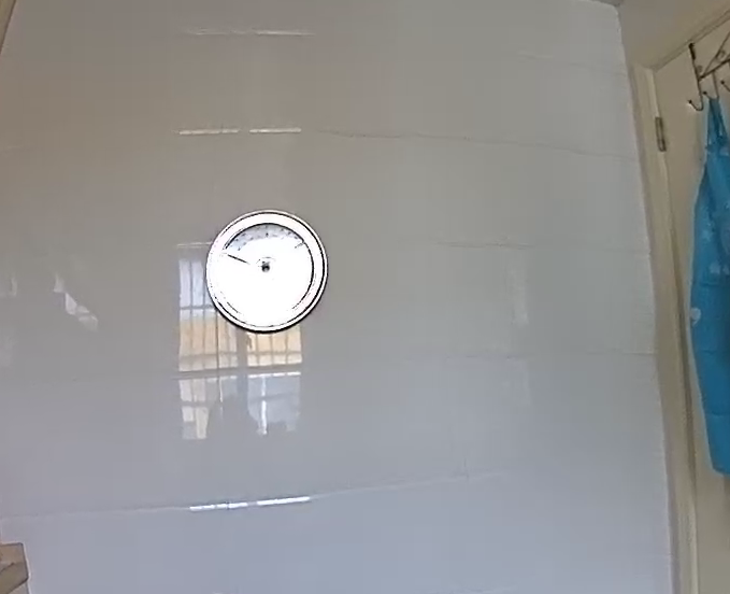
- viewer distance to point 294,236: 5.6 ft
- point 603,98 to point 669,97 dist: 0.8 ft
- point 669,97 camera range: 5.7 ft
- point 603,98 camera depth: 6.4 ft
